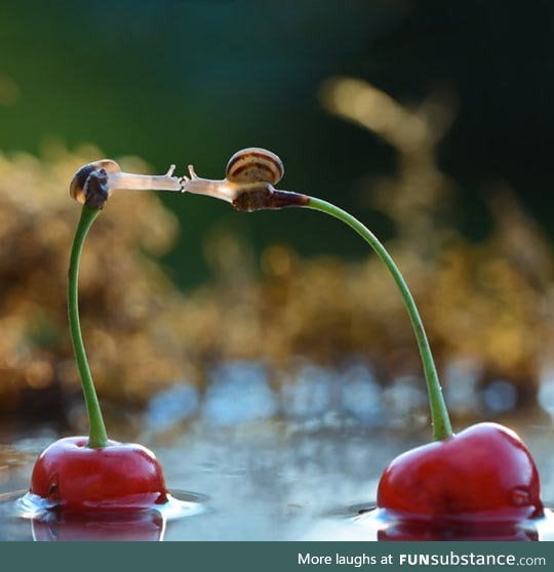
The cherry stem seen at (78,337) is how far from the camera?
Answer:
0.252 meters.
